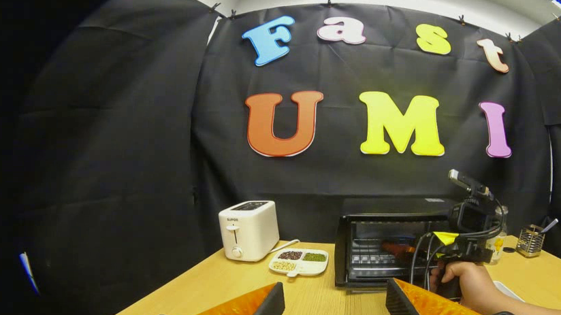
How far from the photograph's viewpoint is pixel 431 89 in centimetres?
69.0

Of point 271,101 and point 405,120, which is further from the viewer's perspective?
point 271,101

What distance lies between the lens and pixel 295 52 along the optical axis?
32.98 inches

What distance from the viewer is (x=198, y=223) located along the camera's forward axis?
812 mm

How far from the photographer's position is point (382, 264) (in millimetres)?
358

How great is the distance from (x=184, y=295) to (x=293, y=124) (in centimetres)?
70.5

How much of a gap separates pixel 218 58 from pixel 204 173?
1.898 feet

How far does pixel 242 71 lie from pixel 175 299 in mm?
918

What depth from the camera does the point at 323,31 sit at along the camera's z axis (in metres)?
0.821

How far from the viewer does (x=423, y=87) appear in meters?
0.702

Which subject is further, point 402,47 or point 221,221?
point 402,47

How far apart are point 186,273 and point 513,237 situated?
1.091 meters

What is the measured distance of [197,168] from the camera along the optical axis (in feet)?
2.797

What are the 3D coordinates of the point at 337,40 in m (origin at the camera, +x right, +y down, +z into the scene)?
(0.200, -0.593, 0.804)

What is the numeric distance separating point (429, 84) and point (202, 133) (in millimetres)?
942

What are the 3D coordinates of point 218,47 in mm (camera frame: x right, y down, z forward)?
(-330, -601, 890)

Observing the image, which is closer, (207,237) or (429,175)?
(429,175)

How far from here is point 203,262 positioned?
20.54 inches

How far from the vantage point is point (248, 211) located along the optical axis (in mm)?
532

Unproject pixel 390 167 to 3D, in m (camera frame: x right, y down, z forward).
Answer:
(0.382, 0.030, 0.691)

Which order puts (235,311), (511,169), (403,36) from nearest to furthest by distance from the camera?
(235,311) < (511,169) < (403,36)

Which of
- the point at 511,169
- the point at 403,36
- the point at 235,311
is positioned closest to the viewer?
the point at 235,311

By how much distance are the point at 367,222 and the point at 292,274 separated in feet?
0.739
